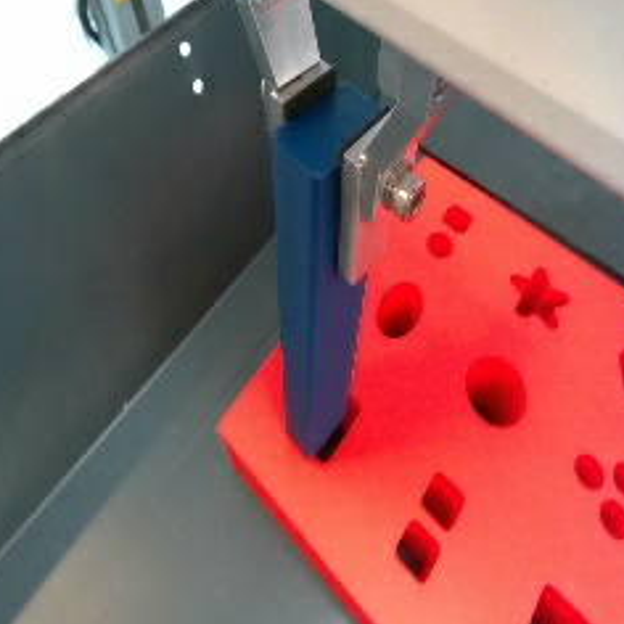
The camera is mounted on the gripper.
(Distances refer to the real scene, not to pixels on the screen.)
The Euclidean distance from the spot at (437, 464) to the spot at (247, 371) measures 14.6 cm.
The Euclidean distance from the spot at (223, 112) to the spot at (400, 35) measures 23.8 cm.
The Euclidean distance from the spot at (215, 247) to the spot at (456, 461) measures 20.7 cm.
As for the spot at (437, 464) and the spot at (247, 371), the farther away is the spot at (247, 371).
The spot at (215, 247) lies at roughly 32.1 cm from the camera.
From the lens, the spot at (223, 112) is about 29.4 cm away.
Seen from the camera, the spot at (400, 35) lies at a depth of 8.0 cm.
